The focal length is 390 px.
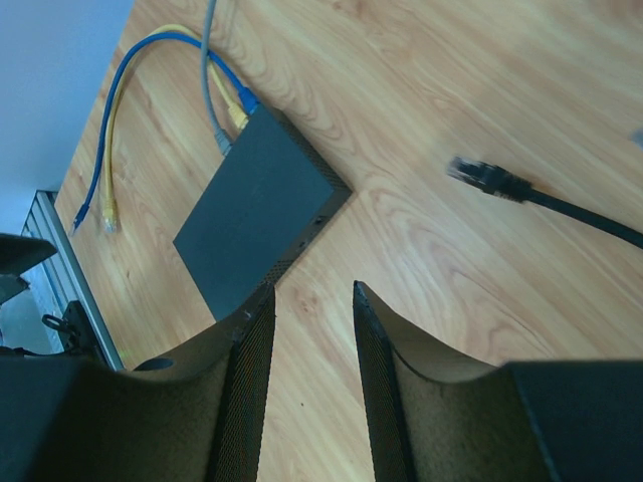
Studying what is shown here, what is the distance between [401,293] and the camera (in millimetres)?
257

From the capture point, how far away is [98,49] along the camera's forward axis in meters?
0.511

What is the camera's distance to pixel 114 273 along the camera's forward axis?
18.83 inches

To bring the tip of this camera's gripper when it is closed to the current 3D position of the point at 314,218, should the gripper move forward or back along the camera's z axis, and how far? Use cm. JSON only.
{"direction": "forward", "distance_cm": 12.4}

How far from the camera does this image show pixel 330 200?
0.869ft

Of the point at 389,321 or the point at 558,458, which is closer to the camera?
the point at 558,458

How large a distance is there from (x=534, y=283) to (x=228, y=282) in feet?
0.723

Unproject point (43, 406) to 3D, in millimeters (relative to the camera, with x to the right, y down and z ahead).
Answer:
(-22, 14, 32)

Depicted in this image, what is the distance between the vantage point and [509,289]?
0.218 m

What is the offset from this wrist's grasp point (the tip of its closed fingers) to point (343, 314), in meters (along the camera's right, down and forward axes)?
(0.020, 0.035, 0.134)

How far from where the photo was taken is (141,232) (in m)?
0.441

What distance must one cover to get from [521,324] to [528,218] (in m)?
0.059

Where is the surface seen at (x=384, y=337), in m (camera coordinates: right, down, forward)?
(0.016, 0.023, 0.092)

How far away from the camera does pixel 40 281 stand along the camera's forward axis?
60.1cm

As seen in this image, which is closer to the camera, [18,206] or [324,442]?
[324,442]

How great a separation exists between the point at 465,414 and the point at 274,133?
0.868 feet

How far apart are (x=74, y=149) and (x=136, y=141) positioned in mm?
224

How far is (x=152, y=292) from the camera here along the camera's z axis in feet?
1.408

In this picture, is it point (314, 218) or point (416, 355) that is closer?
point (416, 355)

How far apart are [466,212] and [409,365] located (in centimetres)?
17.9

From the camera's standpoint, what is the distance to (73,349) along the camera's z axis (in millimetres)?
503

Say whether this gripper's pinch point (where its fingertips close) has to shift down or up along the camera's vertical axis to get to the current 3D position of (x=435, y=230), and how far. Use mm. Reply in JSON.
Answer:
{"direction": "up", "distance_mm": 26}

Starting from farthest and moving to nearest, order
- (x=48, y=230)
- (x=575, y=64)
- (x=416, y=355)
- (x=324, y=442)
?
(x=48, y=230) > (x=324, y=442) > (x=575, y=64) > (x=416, y=355)

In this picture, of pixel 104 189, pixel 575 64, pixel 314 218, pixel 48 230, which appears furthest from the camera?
pixel 48 230

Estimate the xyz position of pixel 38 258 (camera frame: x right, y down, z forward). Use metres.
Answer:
(-0.214, 0.015, 0.295)

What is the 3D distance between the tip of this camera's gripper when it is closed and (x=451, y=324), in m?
0.126

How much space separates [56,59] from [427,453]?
617mm
